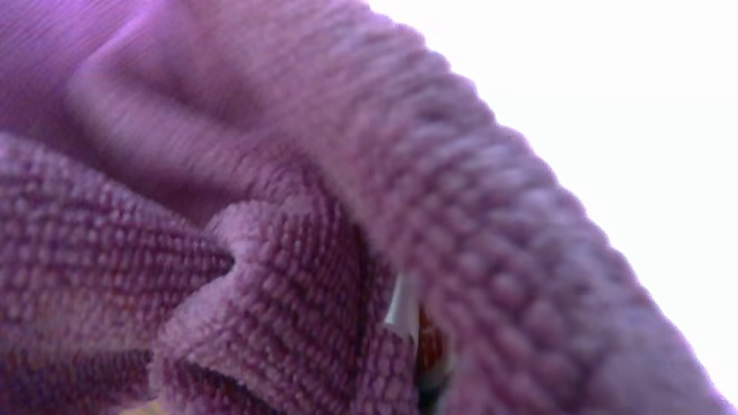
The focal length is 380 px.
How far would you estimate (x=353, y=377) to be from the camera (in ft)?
0.213

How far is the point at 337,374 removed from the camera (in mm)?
65

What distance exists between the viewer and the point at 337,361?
67 millimetres

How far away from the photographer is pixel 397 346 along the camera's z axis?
0.218 feet

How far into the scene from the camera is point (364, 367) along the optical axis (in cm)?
6.7

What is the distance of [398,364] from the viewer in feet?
0.214

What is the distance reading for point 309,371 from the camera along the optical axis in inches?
2.57

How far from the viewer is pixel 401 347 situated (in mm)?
66
